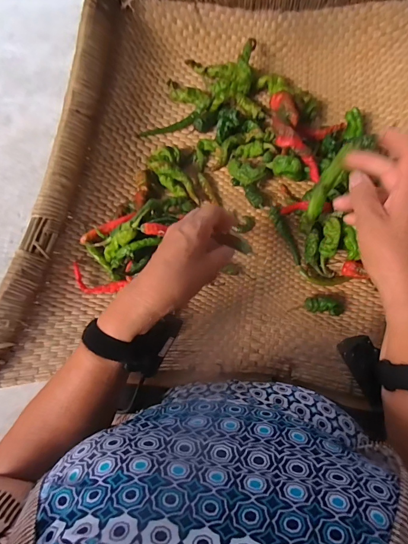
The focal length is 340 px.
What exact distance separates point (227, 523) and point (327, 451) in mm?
94

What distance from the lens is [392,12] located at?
1.724ft

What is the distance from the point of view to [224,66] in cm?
58.9

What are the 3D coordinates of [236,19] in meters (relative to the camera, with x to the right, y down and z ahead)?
(0.060, -0.396, 0.571)

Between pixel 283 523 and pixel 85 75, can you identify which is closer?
pixel 283 523

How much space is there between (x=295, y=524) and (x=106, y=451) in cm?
13.3

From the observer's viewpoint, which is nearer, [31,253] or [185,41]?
[31,253]

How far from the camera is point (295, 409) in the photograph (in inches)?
12.32

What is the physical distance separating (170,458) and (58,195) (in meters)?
0.393

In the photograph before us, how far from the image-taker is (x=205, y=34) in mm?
598

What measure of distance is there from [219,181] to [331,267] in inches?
8.78

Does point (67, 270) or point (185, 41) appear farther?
point (185, 41)

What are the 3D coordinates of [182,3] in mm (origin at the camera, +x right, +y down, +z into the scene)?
(-26, -413, 570)

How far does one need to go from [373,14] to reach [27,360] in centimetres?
70.1

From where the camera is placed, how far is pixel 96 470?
22.3 cm

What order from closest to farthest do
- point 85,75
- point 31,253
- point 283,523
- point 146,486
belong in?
point 283,523 → point 146,486 → point 31,253 → point 85,75

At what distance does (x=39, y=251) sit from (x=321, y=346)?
0.386 m

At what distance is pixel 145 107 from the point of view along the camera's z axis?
1.949ft

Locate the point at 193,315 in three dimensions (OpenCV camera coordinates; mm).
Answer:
(-10, 62, 453)

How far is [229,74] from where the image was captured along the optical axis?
58.9 centimetres

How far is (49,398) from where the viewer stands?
1.012 ft

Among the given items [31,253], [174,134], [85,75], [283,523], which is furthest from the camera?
[174,134]

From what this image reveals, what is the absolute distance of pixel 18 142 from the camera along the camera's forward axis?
1350mm
